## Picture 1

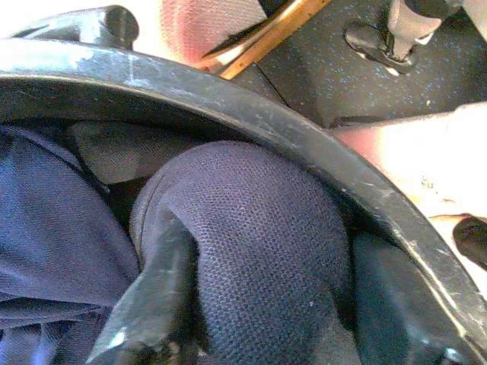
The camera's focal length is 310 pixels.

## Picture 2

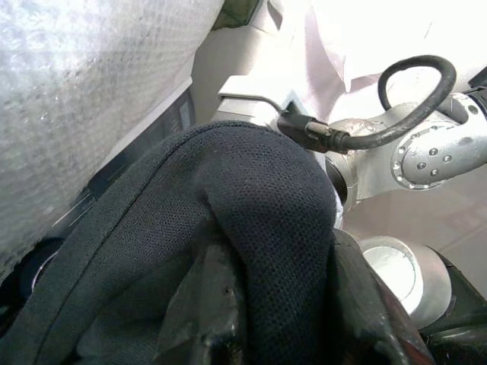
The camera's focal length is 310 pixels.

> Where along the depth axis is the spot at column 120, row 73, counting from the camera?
approximately 17.9 cm
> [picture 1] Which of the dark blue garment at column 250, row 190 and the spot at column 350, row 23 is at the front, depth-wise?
the dark blue garment at column 250, row 190
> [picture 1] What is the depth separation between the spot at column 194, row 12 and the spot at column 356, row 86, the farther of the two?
approximately 37.0 cm
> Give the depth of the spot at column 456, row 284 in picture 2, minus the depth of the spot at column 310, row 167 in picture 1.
20.1 cm
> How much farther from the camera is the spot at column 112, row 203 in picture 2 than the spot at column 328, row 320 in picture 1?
4.2 cm
